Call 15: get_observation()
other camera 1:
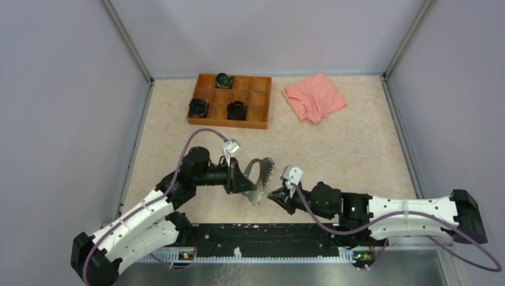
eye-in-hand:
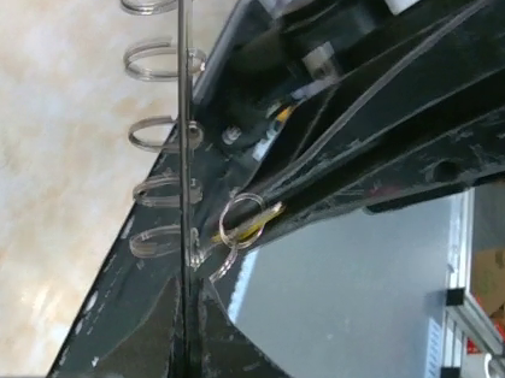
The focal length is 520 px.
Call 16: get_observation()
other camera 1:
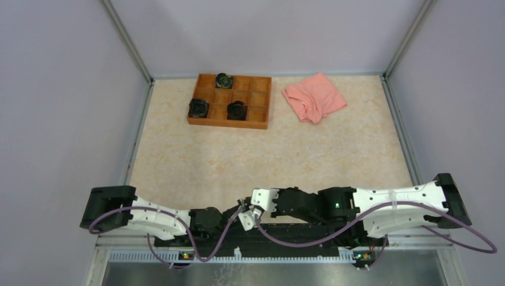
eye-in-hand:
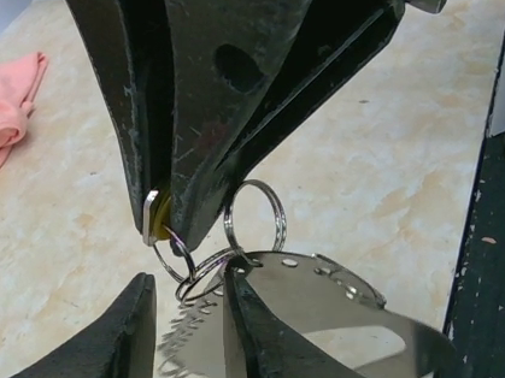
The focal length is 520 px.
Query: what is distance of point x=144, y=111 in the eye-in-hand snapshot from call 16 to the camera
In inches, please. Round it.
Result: 4 inches
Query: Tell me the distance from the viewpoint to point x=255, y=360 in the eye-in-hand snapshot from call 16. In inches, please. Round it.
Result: 4 inches
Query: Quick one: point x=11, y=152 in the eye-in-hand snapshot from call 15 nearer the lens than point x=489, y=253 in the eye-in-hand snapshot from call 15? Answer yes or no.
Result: Yes
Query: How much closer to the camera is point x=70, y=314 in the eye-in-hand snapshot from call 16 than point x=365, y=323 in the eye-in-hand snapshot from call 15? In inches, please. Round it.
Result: 10 inches
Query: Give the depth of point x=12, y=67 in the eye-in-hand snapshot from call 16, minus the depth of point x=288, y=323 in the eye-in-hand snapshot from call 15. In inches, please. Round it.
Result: 6 inches
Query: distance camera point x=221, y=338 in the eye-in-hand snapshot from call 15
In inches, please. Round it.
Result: 4 inches
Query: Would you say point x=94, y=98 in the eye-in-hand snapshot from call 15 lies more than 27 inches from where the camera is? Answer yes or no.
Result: No
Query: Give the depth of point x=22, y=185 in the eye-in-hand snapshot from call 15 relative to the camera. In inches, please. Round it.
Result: 12 inches
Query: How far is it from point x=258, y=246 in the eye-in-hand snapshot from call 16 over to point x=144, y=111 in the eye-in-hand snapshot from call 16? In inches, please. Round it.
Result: 10 inches
